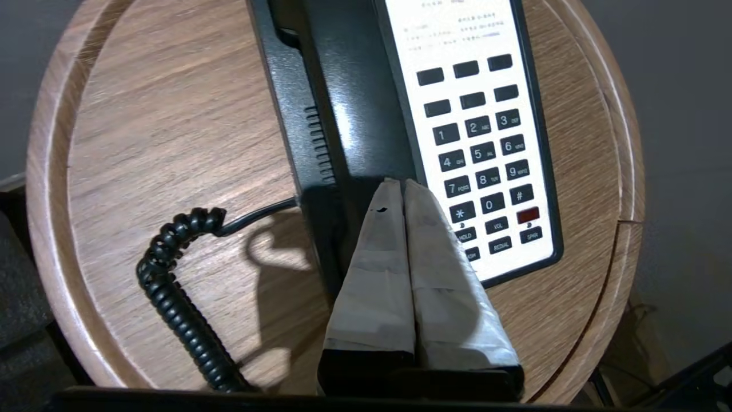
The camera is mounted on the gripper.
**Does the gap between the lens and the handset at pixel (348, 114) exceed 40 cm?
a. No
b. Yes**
a

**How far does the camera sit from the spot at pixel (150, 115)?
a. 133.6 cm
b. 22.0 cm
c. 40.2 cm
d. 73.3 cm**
b

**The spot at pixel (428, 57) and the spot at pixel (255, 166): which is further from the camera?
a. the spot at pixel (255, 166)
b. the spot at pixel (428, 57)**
a

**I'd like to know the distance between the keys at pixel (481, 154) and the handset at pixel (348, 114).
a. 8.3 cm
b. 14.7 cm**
a

